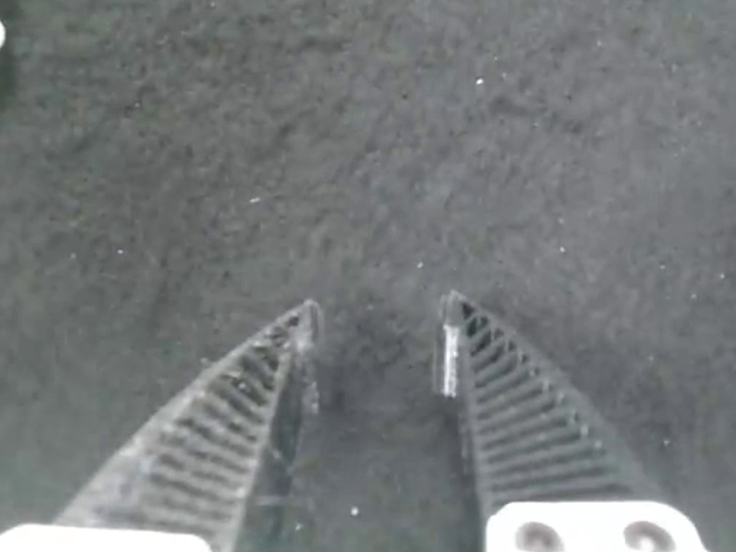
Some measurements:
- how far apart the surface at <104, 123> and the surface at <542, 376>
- 9.9 cm
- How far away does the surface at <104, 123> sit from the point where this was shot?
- 13.6 cm
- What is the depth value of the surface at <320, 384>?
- 13.8 cm
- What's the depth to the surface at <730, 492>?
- 14.1 cm
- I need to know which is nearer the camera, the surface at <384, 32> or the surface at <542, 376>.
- the surface at <542, 376>
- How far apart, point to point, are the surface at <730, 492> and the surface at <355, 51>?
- 12.2 cm
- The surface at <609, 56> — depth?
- 14.0 cm
